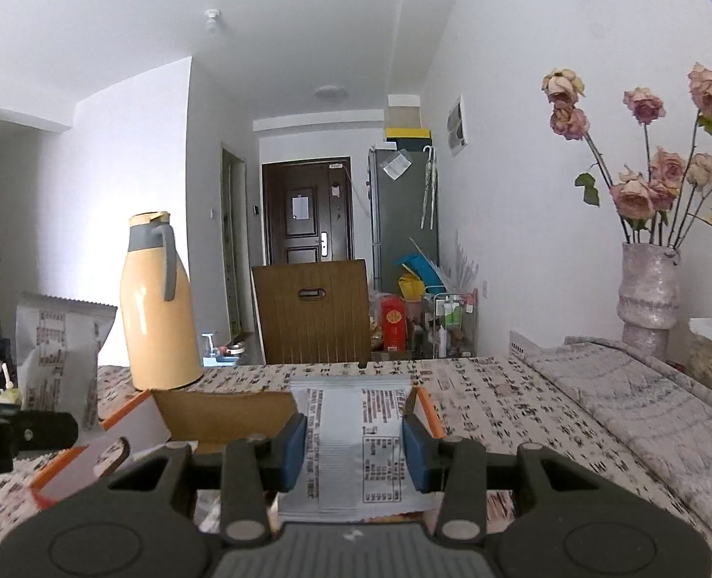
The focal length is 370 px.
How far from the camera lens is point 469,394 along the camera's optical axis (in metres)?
0.513

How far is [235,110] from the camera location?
3681mm

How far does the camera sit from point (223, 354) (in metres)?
2.899

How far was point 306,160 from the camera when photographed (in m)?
4.670

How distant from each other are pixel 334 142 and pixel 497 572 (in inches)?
197.01

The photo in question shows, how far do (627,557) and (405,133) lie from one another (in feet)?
11.176

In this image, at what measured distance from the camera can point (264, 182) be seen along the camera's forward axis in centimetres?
472.7

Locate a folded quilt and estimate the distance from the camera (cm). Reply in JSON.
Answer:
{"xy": [650, 414], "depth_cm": 35.9}

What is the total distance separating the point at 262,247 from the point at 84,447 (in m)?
4.480

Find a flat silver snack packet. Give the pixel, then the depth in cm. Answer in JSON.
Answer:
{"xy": [349, 439], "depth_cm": 12.1}

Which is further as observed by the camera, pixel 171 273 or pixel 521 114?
pixel 521 114

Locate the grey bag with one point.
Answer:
[58, 355]

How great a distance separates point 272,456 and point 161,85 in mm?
3365

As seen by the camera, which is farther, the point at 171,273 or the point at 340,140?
the point at 340,140

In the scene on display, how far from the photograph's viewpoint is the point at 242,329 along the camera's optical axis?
3.732 meters

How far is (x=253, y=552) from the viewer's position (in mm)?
45

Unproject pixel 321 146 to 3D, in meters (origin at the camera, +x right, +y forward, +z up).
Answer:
(-0.454, 4.626, 1.908)

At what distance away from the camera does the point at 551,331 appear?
115.2 cm

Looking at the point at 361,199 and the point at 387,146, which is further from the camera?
the point at 361,199

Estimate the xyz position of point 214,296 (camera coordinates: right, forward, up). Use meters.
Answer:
(-1.276, 3.147, -0.049)
